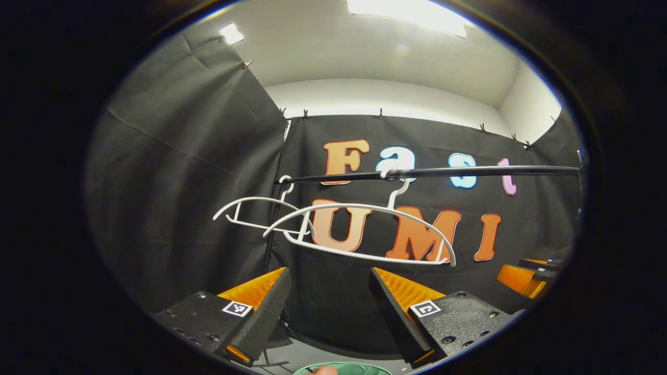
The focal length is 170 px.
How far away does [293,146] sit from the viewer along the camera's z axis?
41.29 inches

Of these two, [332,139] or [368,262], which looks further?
[332,139]

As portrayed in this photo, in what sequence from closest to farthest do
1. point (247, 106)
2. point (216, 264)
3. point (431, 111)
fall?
point (216, 264) < point (247, 106) < point (431, 111)

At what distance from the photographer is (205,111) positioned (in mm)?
444

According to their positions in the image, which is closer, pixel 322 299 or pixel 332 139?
pixel 322 299

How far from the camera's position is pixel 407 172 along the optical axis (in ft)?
0.908

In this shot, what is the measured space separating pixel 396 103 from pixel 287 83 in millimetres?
1511

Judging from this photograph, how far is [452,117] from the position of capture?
1.318 metres

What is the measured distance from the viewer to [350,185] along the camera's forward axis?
2.833 feet

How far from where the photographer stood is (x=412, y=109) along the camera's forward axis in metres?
1.442

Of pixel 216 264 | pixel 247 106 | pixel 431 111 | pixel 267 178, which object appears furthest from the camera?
pixel 431 111

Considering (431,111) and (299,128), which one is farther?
(431,111)

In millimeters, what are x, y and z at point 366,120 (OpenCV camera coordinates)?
(212, -510, 972)

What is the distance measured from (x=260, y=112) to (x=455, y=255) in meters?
1.361

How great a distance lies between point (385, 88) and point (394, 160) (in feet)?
4.737

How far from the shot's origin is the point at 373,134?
0.922 m

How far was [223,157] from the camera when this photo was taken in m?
0.612

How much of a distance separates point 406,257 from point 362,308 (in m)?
0.395

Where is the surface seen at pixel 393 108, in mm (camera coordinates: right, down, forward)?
(632, -972, 1482)

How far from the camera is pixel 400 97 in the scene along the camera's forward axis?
4.948 ft

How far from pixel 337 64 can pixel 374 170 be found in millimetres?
1703

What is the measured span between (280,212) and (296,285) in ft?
1.653

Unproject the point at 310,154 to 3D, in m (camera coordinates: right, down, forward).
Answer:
(-0.138, -0.241, 0.986)
